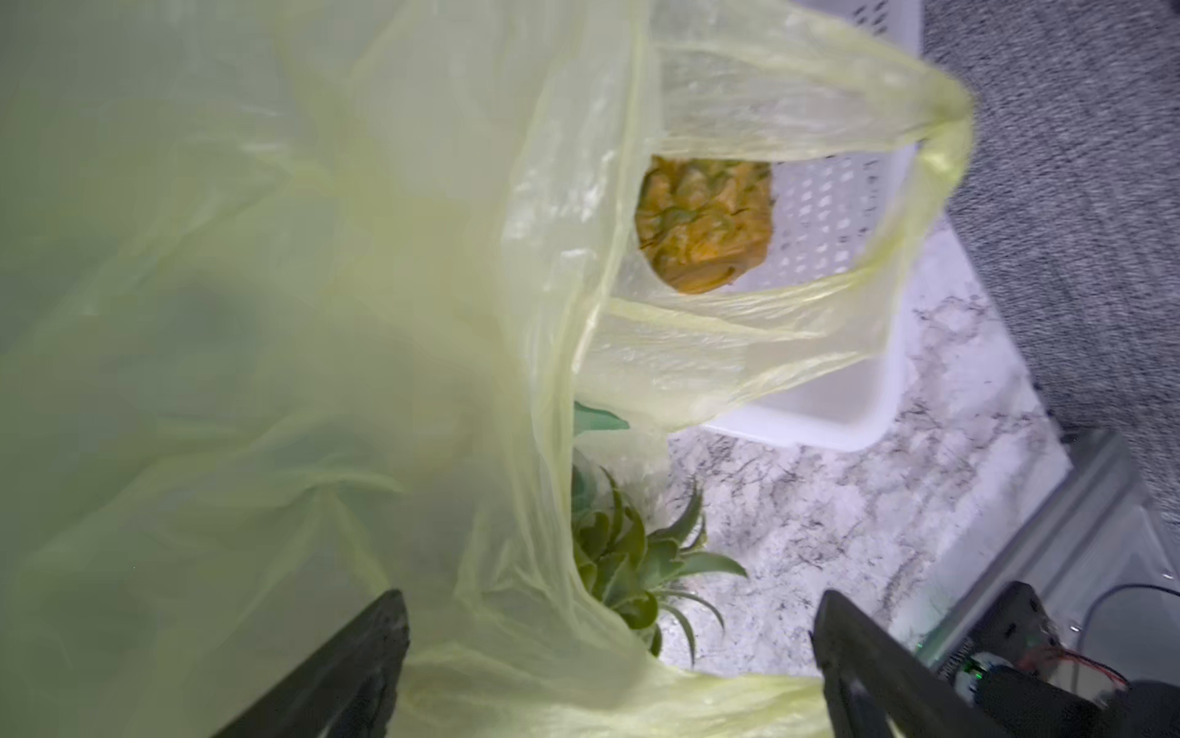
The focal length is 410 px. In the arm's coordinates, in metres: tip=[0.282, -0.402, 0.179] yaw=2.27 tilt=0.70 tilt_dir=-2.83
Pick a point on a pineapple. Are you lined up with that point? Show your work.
Pineapple: pixel (702, 213)
Where the gripper would land, going straight down: (520, 512)
Offset right in the picture ≈ 0.074 m
Offset up in the picture ≈ 0.144 m
Picture right, in the arm's axes = (cos(yaw), sin(yaw)) = (cos(2.27), sin(2.27)) = (-0.644, 0.765)
Picture up, in the arm's axes = (-sin(yaw), cos(yaw)) = (-0.765, -0.644)
Move = offset right × picture right + offset up × picture up = 0.074 × (-0.644, 0.765) + 0.144 × (-0.765, -0.644) = (-0.158, -0.036) m
Target = tip + move = (0.282, -0.402) + (-0.158, -0.036) = (0.124, -0.438) m
Distance to move = √((-0.158)² + (-0.036)²) = 0.162 m
Lined up (within 0.02 m)? 0.162 ≥ 0.02, so no
